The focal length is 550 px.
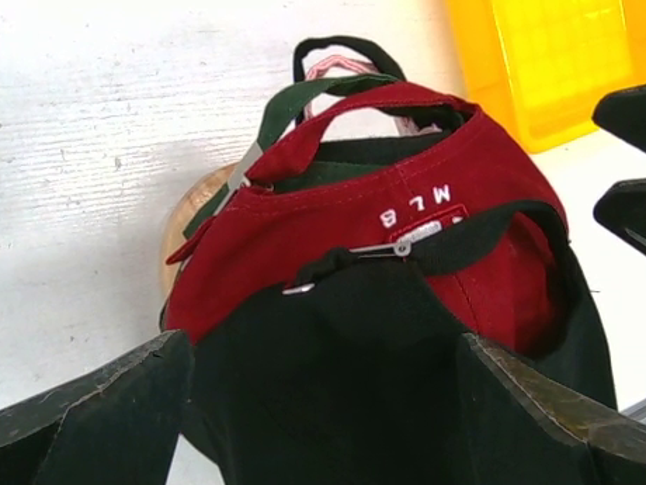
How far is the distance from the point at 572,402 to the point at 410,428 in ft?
0.261

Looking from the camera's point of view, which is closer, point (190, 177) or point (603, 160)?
point (190, 177)

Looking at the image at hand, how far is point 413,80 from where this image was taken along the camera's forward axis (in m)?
0.467

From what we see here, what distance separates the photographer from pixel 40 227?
35.3 cm

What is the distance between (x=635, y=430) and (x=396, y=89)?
0.171 metres

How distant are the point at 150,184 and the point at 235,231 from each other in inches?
8.19

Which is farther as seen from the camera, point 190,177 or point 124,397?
point 190,177

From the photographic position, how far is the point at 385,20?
0.455 metres

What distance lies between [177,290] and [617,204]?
15.1 centimetres

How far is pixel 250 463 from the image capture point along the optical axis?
7.25 inches

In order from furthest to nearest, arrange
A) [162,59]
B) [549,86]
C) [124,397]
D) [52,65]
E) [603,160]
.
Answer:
1. [603,160]
2. [549,86]
3. [162,59]
4. [52,65]
5. [124,397]

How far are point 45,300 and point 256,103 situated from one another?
19.7 cm

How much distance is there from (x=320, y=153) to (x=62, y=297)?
9.25 inches

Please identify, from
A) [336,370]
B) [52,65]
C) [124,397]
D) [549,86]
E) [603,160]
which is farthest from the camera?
[603,160]

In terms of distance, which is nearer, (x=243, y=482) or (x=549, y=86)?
(x=243, y=482)

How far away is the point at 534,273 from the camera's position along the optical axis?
0.656 ft

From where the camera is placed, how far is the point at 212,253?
0.197 metres

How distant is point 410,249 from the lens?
0.590ft

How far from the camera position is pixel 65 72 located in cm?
35.8

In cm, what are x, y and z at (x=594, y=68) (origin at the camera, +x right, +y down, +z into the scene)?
(27.4, -17.5, 55.6)

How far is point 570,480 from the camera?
7.2 cm

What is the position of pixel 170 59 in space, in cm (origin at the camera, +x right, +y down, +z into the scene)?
(-10.3, -12.3, 38.5)

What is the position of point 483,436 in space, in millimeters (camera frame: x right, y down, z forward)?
(36, 43, 119)
